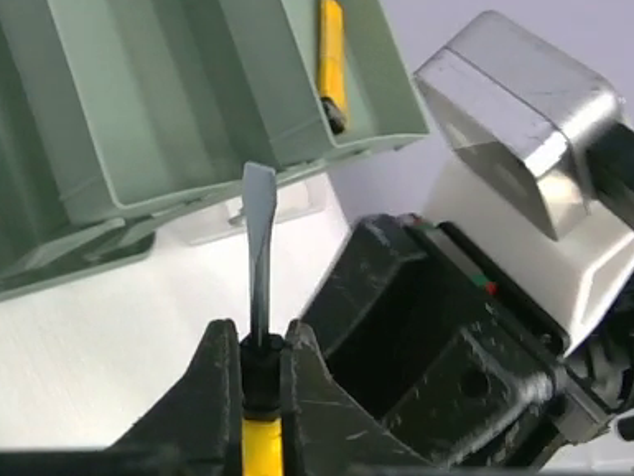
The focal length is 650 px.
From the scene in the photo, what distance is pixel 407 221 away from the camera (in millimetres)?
196

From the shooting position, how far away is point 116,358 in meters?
0.50

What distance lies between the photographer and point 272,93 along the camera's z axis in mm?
413

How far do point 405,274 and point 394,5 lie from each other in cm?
70.0

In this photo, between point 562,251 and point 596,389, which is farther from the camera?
point 596,389

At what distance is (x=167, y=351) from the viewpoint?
0.54 metres

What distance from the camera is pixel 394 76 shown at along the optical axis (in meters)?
0.54

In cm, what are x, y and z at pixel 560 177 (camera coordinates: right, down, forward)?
(5.5, -1.4, 15.0)

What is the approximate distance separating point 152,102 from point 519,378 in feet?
1.13

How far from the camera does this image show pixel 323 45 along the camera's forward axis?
0.50 metres

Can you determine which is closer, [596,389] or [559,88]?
[559,88]

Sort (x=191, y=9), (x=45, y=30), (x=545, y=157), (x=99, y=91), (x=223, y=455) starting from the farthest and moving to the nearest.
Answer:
1. (x=191, y=9)
2. (x=99, y=91)
3. (x=45, y=30)
4. (x=545, y=157)
5. (x=223, y=455)

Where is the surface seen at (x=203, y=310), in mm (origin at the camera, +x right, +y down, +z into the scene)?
(-106, 67, 590)

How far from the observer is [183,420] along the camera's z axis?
0.09m

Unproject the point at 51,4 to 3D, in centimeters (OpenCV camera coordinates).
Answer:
(-14.1, -12.4, 33.3)

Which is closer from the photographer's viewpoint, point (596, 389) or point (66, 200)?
point (596, 389)

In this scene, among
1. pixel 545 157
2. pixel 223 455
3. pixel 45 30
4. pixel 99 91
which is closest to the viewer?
pixel 223 455

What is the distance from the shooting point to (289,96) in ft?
1.33

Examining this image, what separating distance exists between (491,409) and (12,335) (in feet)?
1.25

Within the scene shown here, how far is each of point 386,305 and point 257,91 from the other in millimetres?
269

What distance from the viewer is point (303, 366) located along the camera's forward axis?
0.373ft

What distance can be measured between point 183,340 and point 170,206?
0.21 metres

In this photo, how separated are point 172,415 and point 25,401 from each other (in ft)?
1.28
